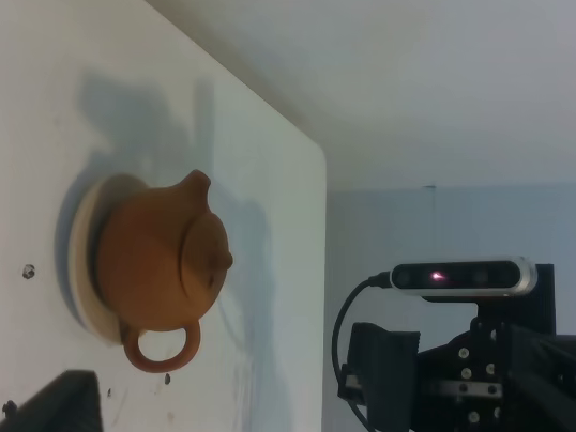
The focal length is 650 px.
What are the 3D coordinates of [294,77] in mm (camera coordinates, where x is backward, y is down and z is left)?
(-629, -133, -7)

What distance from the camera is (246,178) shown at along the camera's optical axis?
594mm

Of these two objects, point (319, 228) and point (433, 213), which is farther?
point (433, 213)

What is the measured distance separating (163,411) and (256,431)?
0.565ft

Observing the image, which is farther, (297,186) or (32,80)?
(297,186)

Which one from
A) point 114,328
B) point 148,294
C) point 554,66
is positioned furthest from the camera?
point 554,66

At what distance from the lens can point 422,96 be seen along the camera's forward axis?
66.2cm

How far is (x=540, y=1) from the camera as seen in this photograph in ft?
1.62

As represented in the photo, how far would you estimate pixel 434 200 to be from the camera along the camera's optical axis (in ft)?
3.08

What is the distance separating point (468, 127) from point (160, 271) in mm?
487

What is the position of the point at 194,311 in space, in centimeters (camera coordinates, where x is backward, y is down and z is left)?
(-37.0, 5.5, 5.3)

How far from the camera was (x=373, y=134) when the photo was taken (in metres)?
0.76

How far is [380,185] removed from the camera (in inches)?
37.58

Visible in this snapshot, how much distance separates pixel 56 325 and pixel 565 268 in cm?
72.5

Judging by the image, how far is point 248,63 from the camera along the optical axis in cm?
60.1

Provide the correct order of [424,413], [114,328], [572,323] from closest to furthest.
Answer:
[424,413] < [114,328] < [572,323]

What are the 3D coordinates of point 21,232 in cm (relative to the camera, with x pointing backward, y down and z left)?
(-34.0, 0.9, 13.8)

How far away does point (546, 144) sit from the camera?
2.533 feet

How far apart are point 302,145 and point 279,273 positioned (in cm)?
15.9

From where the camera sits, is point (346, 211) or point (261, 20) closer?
point (261, 20)

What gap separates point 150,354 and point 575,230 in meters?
0.66

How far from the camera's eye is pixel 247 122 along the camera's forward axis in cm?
60.0

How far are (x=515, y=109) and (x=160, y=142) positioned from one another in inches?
15.69
